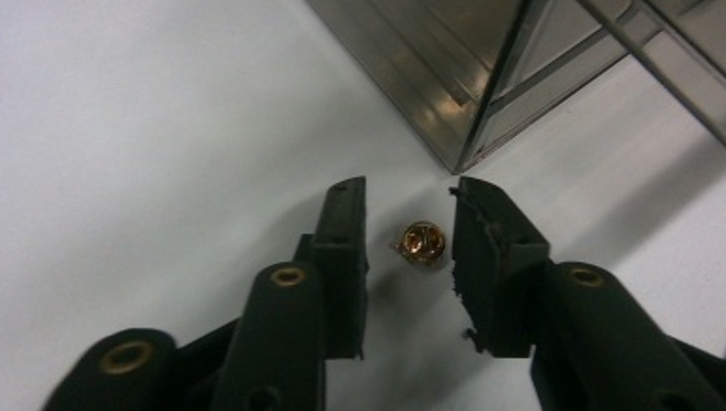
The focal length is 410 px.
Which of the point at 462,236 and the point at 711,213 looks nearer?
the point at 462,236

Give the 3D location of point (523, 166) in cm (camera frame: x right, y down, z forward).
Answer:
(4.7, -1.1, 12.0)

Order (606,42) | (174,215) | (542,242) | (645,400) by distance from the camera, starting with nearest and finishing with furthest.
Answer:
(645,400)
(542,242)
(606,42)
(174,215)

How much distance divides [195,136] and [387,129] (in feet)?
0.197

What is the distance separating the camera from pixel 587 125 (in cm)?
12.1

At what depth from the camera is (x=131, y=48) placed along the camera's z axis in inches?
5.48

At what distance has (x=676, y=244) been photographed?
0.363 ft

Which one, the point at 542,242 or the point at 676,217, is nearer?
the point at 542,242

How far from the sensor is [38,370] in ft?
0.371

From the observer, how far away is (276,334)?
0.057 metres

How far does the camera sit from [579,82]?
0.115 m

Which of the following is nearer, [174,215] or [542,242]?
[542,242]

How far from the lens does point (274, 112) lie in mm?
129

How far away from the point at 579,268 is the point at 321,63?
10.0cm

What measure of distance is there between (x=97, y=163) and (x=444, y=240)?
10.9 centimetres

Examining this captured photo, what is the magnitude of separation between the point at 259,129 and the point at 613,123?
10.9cm

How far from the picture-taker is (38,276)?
0.394 ft

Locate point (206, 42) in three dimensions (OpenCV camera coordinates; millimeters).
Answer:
(-53, -55, 138)

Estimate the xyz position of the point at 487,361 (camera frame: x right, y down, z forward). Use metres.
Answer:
(0.032, 0.041, 0.106)

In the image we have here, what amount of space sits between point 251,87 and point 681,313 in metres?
0.140

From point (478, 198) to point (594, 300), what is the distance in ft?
0.098

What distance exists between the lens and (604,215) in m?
0.114

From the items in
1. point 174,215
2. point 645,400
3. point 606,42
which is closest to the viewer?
point 645,400
